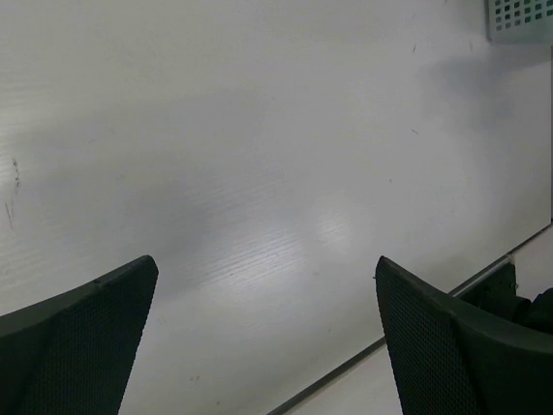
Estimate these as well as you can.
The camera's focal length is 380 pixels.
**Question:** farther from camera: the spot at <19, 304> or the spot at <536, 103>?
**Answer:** The spot at <536, 103>.

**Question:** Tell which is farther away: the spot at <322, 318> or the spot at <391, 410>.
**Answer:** The spot at <391, 410>.

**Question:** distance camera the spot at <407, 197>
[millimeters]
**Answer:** 478 millimeters.

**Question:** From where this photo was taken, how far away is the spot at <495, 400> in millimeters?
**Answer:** 67 millimeters.

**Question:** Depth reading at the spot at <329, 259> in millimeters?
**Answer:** 419 millimeters.

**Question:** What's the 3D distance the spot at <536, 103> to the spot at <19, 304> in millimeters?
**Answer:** 754 millimeters.

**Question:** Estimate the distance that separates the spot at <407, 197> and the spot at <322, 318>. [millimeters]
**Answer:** 186 millimeters.

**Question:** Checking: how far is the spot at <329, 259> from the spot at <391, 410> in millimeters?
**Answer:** 248 millimeters.

